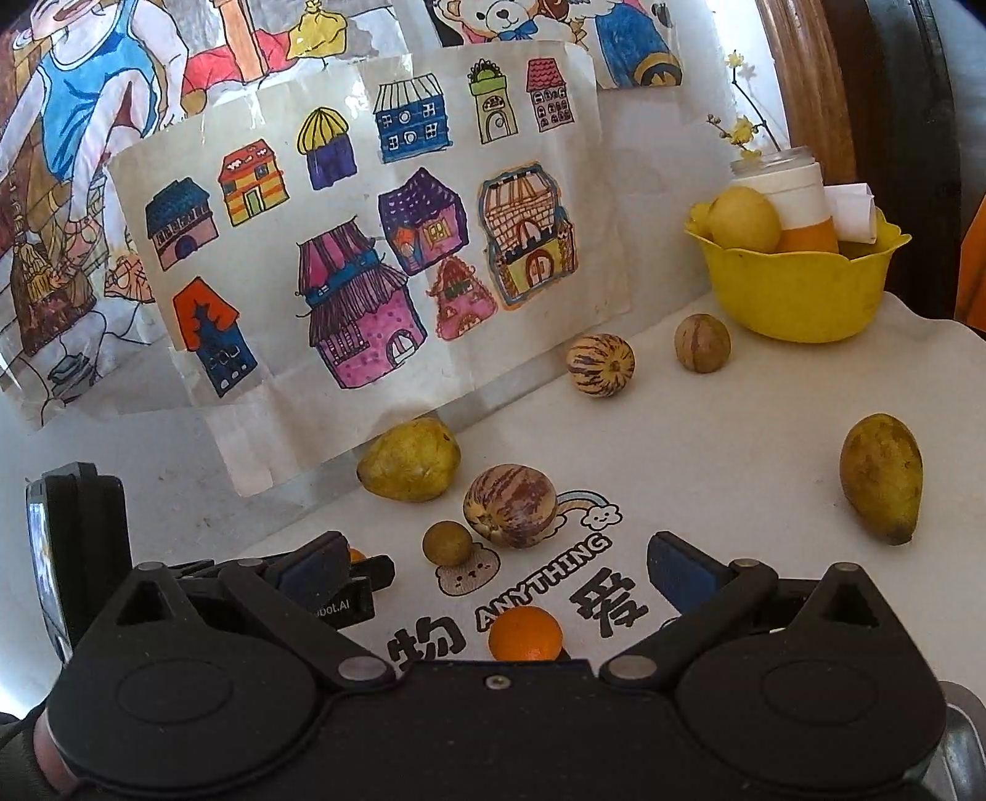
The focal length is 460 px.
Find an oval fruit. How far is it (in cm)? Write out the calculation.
Location: (511, 501)
Endpoints: (465, 497), (555, 513)
Apparent size = sqrt((555 - 465)**2 + (513 - 497)**2) = 91 px
Actual size ~ 5.1 cm
Distance = focal length * actual size / apparent size = 460 * 5.1 / 91 = 25.8 cm
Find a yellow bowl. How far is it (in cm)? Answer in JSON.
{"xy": [786, 296], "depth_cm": 29.5}
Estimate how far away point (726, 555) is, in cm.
21.6
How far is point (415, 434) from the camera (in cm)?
30.0
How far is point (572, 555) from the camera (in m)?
0.25
